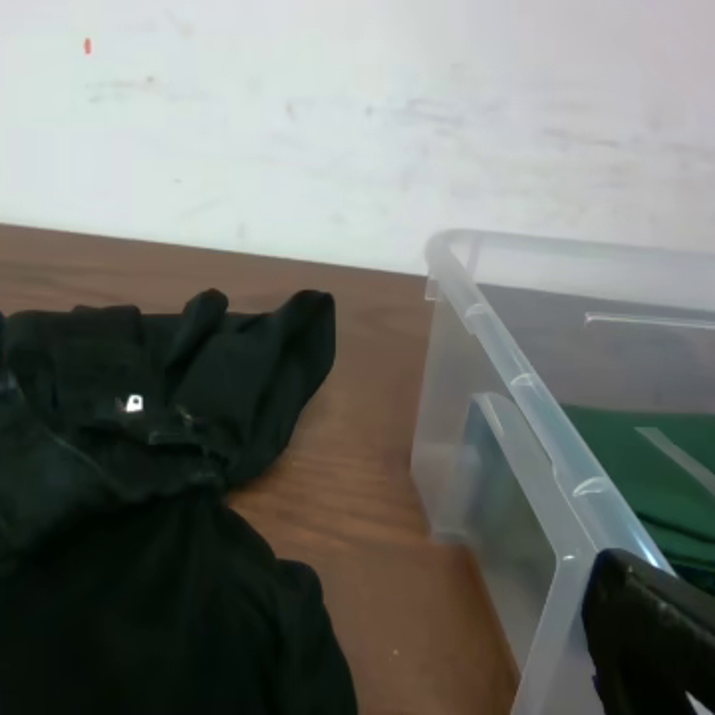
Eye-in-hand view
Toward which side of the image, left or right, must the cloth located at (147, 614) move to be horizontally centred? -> right
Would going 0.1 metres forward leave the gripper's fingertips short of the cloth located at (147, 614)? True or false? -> False
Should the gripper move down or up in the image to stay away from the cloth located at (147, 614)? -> up
